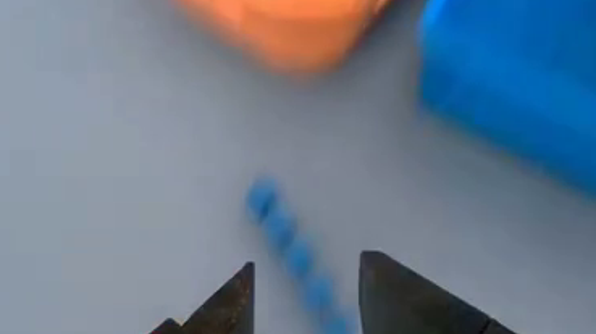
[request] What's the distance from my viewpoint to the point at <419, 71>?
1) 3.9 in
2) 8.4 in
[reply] 2
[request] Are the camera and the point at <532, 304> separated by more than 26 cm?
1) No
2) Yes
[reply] 1
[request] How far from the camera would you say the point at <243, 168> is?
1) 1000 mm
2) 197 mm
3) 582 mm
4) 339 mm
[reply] 2
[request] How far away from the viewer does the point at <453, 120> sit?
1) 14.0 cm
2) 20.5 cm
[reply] 2
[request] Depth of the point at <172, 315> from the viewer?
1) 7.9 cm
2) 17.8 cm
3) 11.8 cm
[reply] 2
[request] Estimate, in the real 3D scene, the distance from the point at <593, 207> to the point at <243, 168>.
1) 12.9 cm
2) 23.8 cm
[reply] 1
